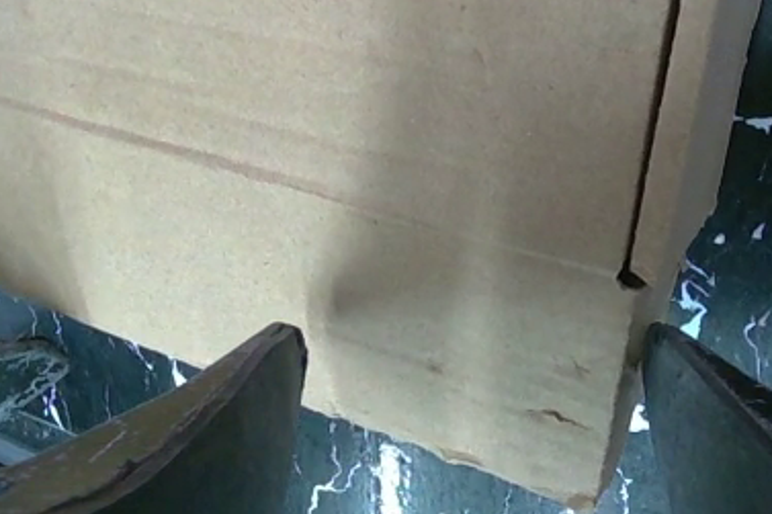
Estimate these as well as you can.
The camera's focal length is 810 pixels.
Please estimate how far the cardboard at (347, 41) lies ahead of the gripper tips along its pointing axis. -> Roughly 3.3 cm
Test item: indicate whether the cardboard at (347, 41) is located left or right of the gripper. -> Left
